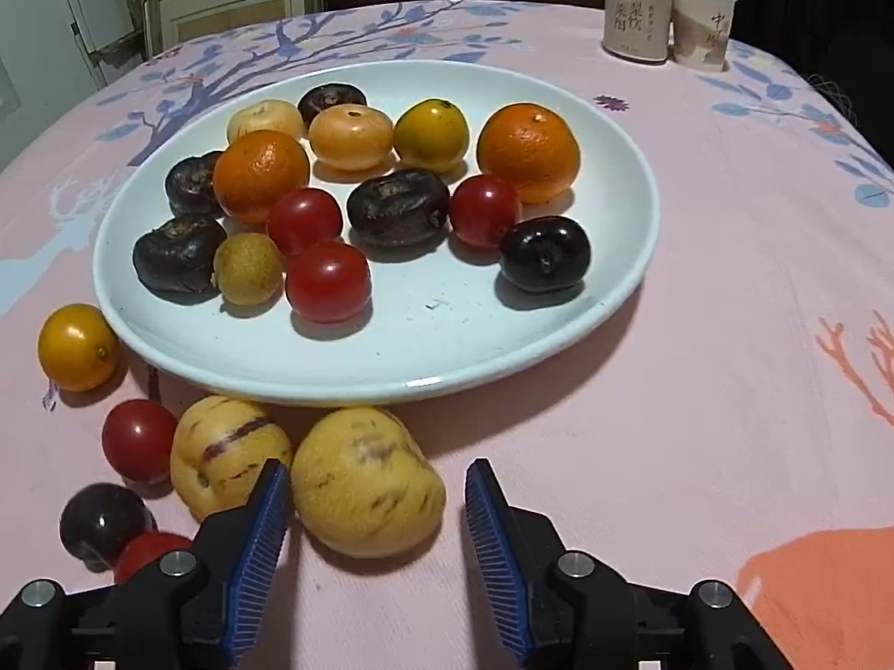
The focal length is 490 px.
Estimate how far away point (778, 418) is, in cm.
13.2
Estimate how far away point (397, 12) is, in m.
0.480
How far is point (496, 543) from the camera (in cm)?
8.9
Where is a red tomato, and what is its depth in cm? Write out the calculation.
Location: (330, 279)
Endpoints: (285, 288), (370, 276)
Apparent size = √((370 − 285)² + (288 − 276)²) = 86 px
Physical size ≈ 3.0 cm
Depth = focal length × physical size ÷ apparent size = 490 × 3.0 ÷ 86 = 17.1 cm
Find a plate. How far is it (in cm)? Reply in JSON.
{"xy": [444, 329], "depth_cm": 17.0}
